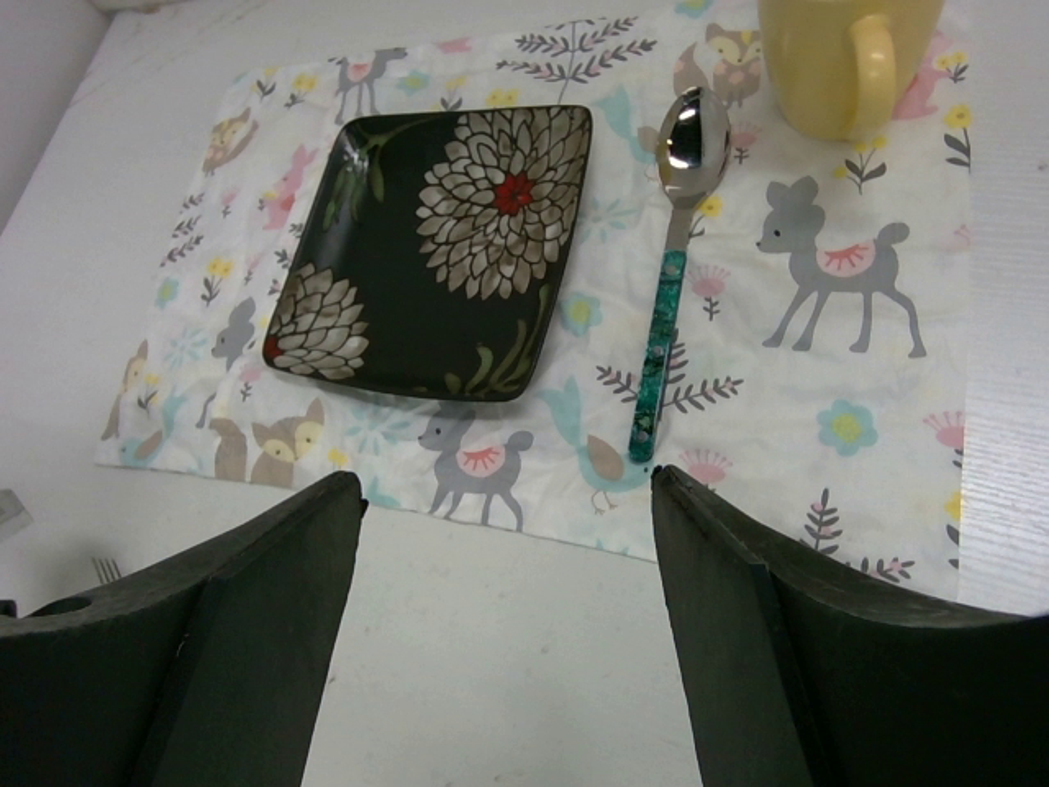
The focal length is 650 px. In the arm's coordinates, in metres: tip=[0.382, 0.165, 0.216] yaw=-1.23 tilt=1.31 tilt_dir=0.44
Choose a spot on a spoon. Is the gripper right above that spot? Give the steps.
Spoon: at (672, 263)
Where the gripper would land: (659, 583)
Gap right in the picture ≈ 0.025 m
Gap up in the picture ≈ 0.163 m
Picture right, in the arm's axes = (cos(yaw), sin(yaw)) = (cos(-1.23), sin(-1.23)) = (0.334, -0.942)
Picture up, in the arm's axes = (-sin(yaw), cos(yaw)) = (0.942, 0.334)
Move = gap right · picture right + gap up · picture up = 0.025 · (0.334, -0.942) + 0.163 · (0.942, 0.334) = (0.162, 0.031) m
New position = tip + move = (0.382, 0.165) + (0.162, 0.031) = (0.544, 0.196) m
Distance to move = √(0.162² + 0.031²) = 0.165 m
Lined up (within 0.02 m)? 0.165 ≥ 0.02, so no
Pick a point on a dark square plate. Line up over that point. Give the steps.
Dark square plate: at (435, 246)
Where the gripper would land: (659, 583)
Gap right in the picture ≈ -0.120 m
Gap up in the picture ≈ 0.213 m
Picture right, in the arm's axes = (cos(yaw), sin(yaw)) = (cos(-1.23), sin(-1.23)) = (0.334, -0.942)
Picture up, in the arm's axes = (-sin(yaw), cos(yaw)) = (0.942, 0.334)
Move = gap right · picture right + gap up · picture up = -0.120 · (0.334, -0.942) + 0.213 · (0.942, 0.334) = (0.161, 0.184) m
New position = tip + move = (0.382, 0.165) + (0.161, 0.184) = (0.543, 0.349) m
Distance to move = √(0.161² + 0.184²) = 0.244 m
Lined up already (within 0.02 m)? 0.244 ≥ 0.02, so no
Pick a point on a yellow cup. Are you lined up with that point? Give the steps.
Yellow cup: at (844, 58)
Where the gripper would land: (659, 583)
Gap right in the picture ≈ 0.116 m
Gap up in the picture ≈ 0.204 m
Picture right, in the arm's axes = (cos(yaw), sin(yaw)) = (cos(-1.23), sin(-1.23)) = (0.334, -0.942)
Picture up, in the arm's axes = (-sin(yaw), cos(yaw)) = (0.942, 0.334)
Move = gap right · picture right + gap up · picture up = 0.116 · (0.334, -0.942) + 0.204 · (0.942, 0.334) = (0.231, -0.041) m
New position = tip + move = (0.382, 0.165) + (0.231, -0.041) = (0.613, 0.124) m
Distance to move = √(0.231² + (-0.041)²) = 0.235 m
Lined up (within 0.02 m)? 0.235 ≥ 0.02, so no
